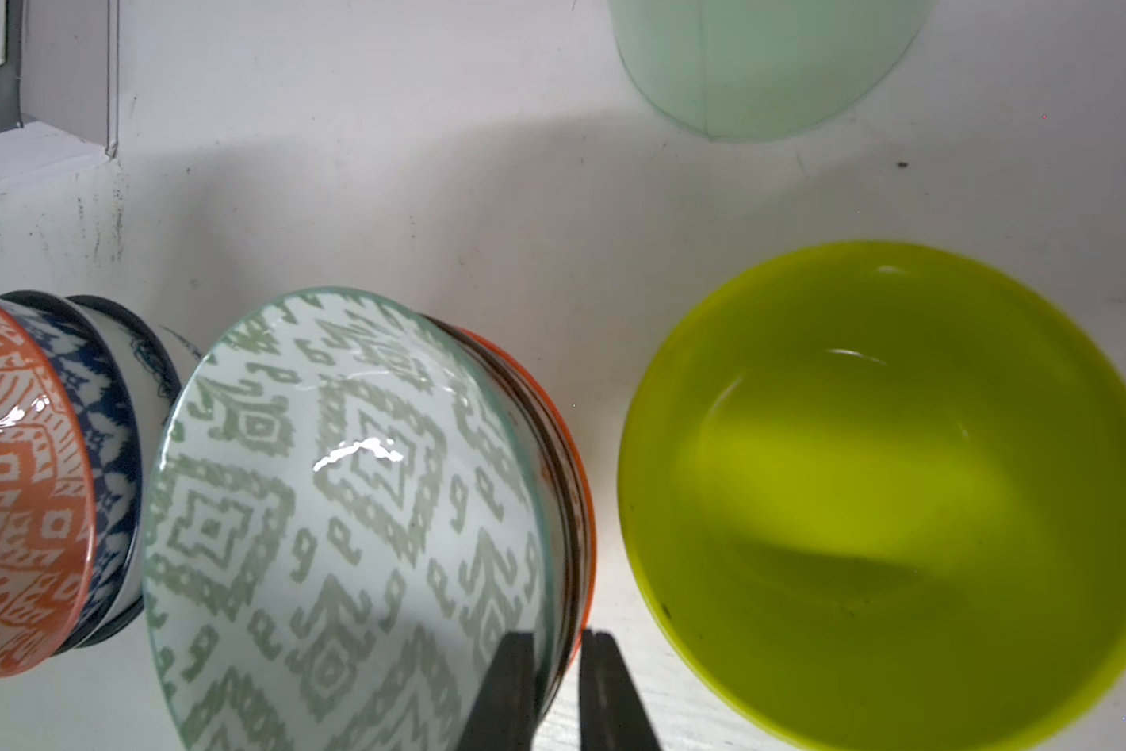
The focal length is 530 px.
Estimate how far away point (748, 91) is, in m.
0.156
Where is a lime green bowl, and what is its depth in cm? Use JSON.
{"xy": [894, 503], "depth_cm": 15.7}
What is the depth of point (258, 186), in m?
0.249
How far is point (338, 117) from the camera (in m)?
0.238
